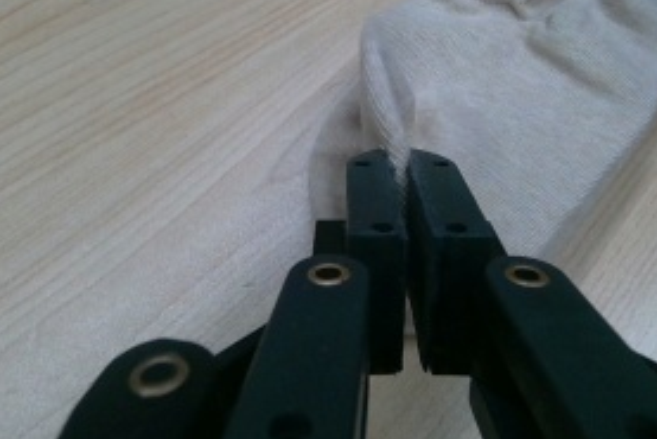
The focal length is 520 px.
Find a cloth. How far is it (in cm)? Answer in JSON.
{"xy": [518, 62], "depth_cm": 17.0}
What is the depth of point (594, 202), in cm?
15.7
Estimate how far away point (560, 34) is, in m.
0.17
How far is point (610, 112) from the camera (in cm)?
16.1
